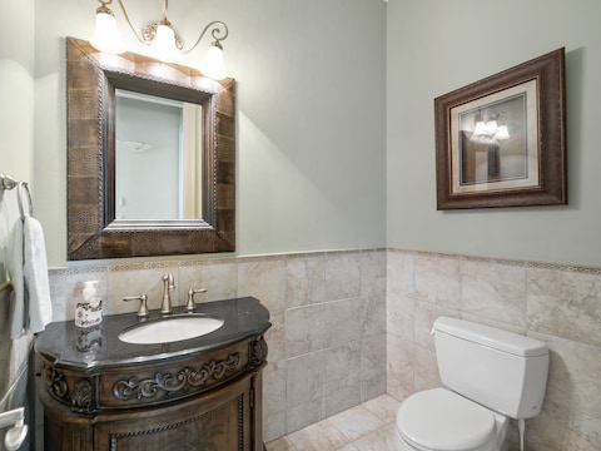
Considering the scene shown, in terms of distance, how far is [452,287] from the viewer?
6.03ft

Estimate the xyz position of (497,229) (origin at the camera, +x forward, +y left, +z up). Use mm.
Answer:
(1662, -1022, -22)

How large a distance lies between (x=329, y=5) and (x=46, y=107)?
170 cm

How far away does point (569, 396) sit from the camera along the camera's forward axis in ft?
4.61

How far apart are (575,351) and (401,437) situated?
2.76 feet

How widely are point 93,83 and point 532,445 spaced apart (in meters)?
2.58

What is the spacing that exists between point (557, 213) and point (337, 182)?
3.64 ft

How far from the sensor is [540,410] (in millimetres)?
1445

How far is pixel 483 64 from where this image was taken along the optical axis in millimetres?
1706

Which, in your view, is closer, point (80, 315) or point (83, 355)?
point (83, 355)

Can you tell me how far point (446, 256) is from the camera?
6.18 ft

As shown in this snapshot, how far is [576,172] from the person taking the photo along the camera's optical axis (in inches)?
55.0

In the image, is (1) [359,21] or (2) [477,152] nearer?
(2) [477,152]

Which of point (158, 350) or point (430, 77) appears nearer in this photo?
point (158, 350)

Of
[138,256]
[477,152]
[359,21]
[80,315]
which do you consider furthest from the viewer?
[359,21]

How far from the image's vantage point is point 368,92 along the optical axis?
7.08 ft

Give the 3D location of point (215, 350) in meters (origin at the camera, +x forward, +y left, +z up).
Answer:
(1.05, 0.29, -0.43)

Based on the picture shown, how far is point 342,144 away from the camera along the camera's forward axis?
6.69ft

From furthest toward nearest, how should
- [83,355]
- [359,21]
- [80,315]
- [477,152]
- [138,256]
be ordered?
[359,21], [477,152], [138,256], [80,315], [83,355]

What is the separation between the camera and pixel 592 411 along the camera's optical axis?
1345 mm

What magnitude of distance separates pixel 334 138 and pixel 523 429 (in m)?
1.79

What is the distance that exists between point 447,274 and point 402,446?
3.12 feet

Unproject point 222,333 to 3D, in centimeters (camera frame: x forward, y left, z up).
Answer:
(114, 30, -40)
